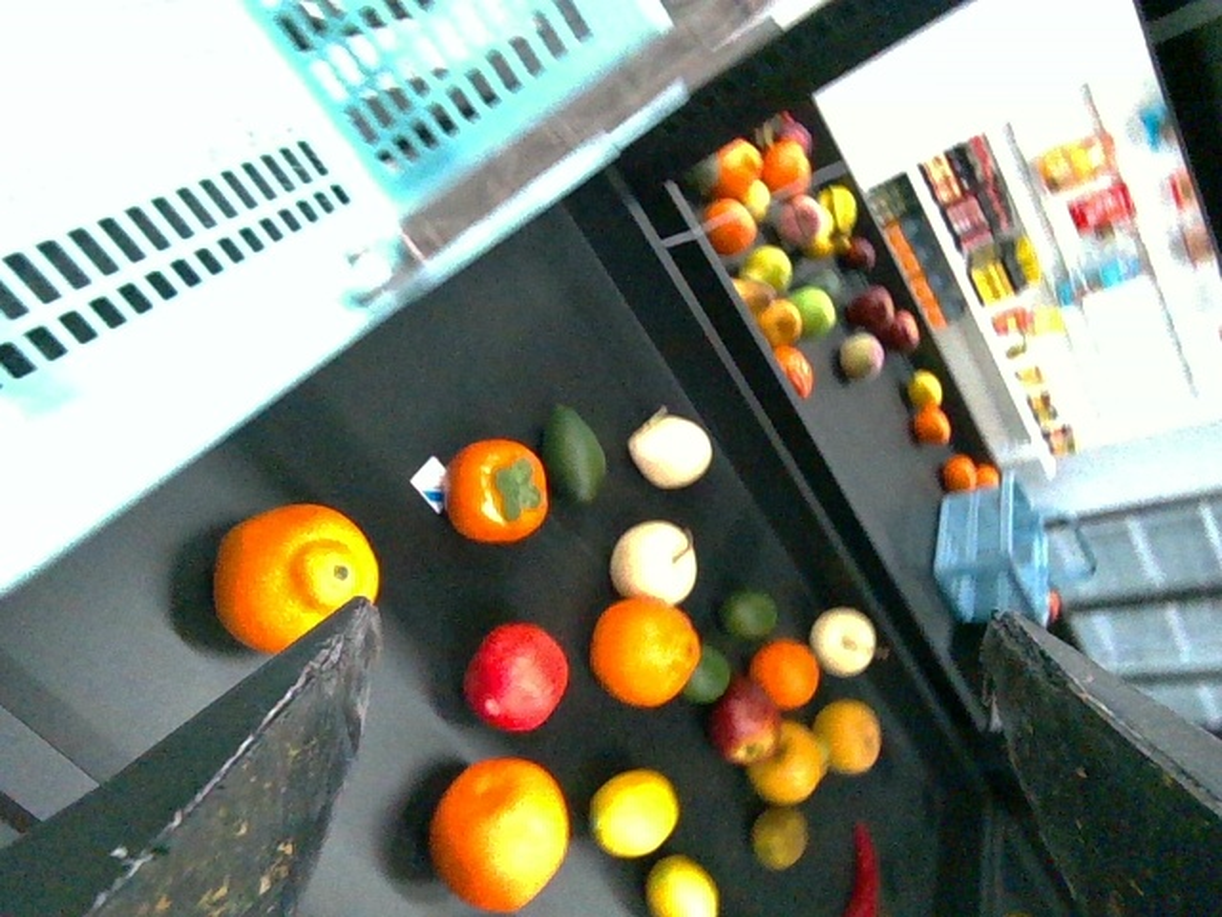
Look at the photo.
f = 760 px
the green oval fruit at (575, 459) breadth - 7 cm
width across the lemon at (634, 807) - 8 cm
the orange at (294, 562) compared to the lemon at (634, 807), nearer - the orange
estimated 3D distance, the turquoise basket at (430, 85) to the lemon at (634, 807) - 55 cm
